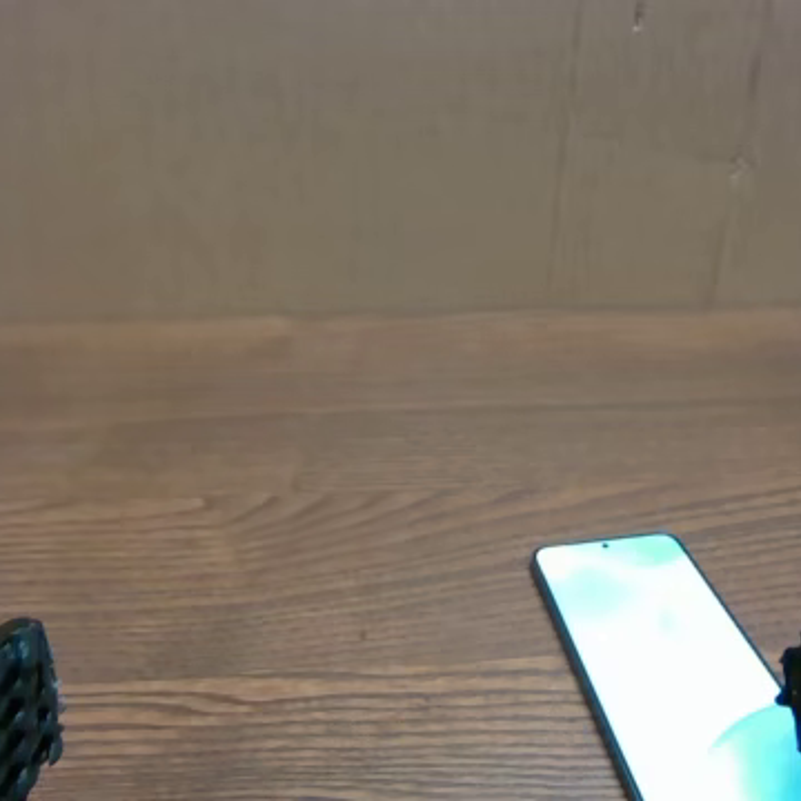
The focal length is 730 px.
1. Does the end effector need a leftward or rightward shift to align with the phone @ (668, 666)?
right
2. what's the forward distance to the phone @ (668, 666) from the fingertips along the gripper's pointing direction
0.139 m
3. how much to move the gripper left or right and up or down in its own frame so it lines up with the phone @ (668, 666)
0.104 m right, 0.146 m down
